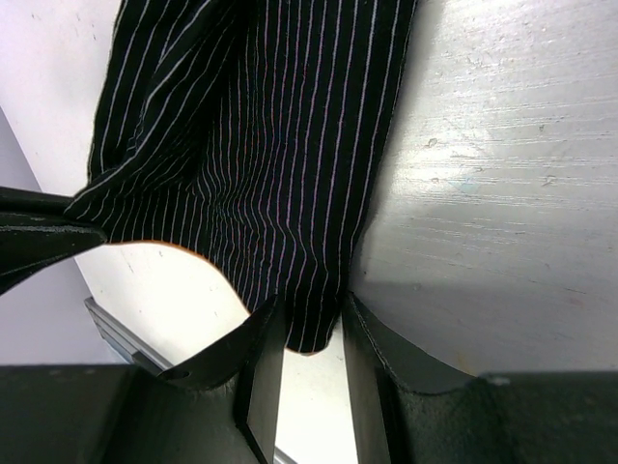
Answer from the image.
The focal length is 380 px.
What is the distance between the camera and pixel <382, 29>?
93 millimeters
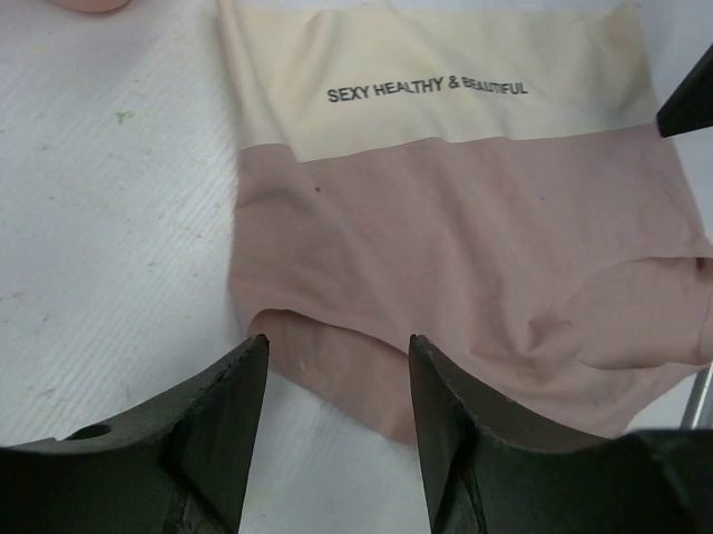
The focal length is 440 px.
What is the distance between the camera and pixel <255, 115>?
208 millimeters
